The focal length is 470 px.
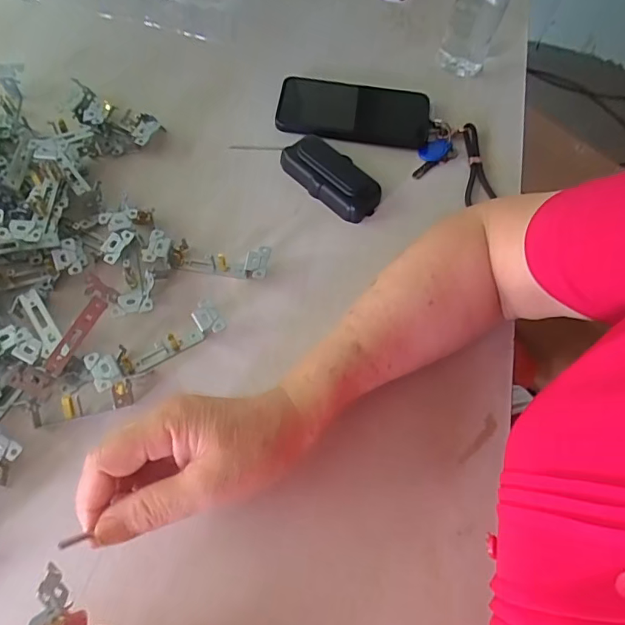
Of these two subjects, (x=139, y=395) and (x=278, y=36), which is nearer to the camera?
(x=139, y=395)

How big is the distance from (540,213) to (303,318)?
0.666ft

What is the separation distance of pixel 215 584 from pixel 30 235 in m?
0.298

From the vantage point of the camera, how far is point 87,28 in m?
0.483

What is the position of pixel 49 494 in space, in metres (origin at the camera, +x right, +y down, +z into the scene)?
(-0.188, 0.130, 0.334)

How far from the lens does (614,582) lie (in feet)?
0.682

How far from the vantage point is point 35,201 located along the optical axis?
396 mm

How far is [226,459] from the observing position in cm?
26.8

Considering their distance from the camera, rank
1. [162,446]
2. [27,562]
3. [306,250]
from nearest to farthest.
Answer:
1. [162,446]
2. [27,562]
3. [306,250]

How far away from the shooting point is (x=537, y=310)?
1.229ft

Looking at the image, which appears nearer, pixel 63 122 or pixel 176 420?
pixel 176 420

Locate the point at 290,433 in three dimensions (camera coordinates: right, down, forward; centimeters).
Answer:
(-1.3, 7.5, 28.9)

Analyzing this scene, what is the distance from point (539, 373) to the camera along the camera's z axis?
3.430 ft

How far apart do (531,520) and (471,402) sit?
14.1 centimetres

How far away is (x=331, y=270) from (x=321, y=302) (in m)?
0.037

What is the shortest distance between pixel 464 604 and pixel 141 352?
11.96 inches

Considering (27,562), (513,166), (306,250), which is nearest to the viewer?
(27,562)

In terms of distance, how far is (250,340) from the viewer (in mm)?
401

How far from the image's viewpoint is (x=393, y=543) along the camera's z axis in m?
0.333

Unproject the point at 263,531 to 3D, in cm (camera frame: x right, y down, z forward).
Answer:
(-3.5, 15.5, 33.1)

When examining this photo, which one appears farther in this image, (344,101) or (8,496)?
(344,101)

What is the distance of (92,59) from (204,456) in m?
0.464

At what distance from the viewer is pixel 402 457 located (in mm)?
354
